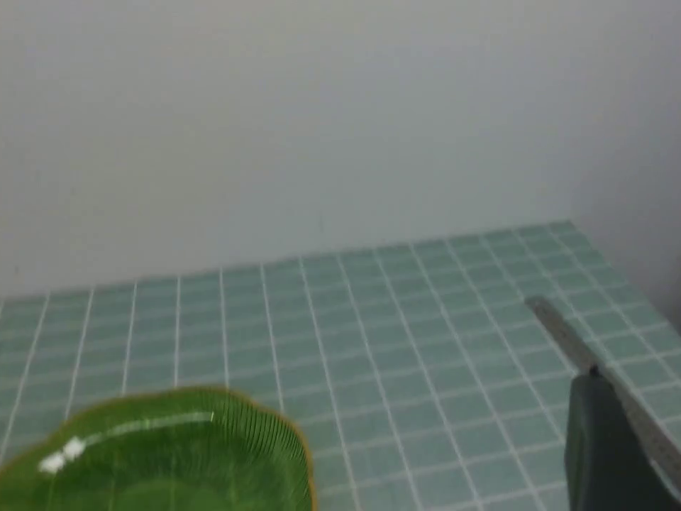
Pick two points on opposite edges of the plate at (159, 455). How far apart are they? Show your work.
Physical span ≈ 21.3 cm
Edges: (31, 448), (308, 448)
Span in the image = 308 - 31 = 277 px
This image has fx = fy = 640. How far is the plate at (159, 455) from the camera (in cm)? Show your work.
Distance = focal length · physical span / span in the image = 640 · 21.3 / 277 = 49.2 cm
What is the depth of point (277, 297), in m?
0.696
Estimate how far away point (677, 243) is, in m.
0.921
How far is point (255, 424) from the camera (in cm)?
53.3
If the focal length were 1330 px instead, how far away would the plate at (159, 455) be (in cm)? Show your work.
Distance = focal length · physical span / span in the image = 1330 · 21.3 / 277 = 102.3 cm
